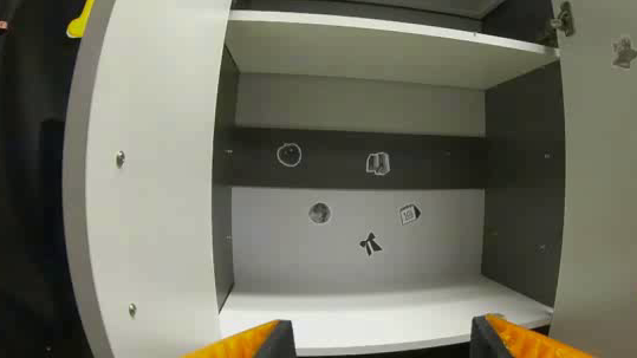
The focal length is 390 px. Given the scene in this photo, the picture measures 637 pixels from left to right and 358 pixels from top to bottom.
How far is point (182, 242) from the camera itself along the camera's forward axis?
12.40 inches

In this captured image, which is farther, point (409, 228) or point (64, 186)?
point (409, 228)

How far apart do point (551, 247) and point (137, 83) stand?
0.57m

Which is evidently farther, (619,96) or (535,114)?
(535,114)

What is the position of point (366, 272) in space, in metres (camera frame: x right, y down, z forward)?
(0.090, 0.211, 0.723)

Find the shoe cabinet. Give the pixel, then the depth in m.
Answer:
(384, 105), 0.711 m

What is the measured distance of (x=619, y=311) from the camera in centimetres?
31.5

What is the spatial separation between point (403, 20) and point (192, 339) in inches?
28.17

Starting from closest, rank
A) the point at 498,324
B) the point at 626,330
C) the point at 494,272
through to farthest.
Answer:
the point at 498,324 < the point at 626,330 < the point at 494,272

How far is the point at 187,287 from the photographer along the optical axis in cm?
32.2

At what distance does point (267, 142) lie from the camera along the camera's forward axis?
707 mm

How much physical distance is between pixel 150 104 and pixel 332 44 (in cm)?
35.2

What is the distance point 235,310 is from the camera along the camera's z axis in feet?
1.78

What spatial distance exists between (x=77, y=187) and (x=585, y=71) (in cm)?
55.1

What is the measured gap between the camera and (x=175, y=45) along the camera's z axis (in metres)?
0.26

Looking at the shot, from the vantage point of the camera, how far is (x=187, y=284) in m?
0.32

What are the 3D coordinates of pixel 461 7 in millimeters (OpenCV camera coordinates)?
(279, -391, 647)

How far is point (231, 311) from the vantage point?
21.17 inches
